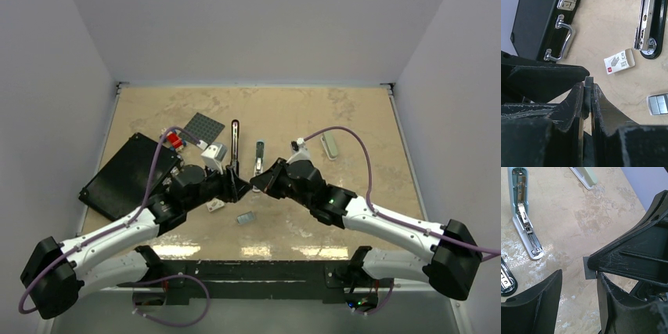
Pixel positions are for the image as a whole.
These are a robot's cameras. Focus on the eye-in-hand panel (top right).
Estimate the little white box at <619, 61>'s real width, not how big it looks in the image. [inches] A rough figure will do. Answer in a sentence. From the image, the width of the little white box at <619, 61> is estimated at 1 in.
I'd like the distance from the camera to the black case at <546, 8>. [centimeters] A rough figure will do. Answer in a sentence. Along the camera's viewing axis, the black case at <546, 8> is 44 cm out.
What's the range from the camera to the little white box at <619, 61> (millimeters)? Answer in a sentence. In this image, the depth of the little white box at <619, 61> is roughly 334 mm.
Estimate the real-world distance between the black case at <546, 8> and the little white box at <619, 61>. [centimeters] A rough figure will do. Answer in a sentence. Taking depth into account, the black case at <546, 8> and the little white box at <619, 61> are 22 cm apart.
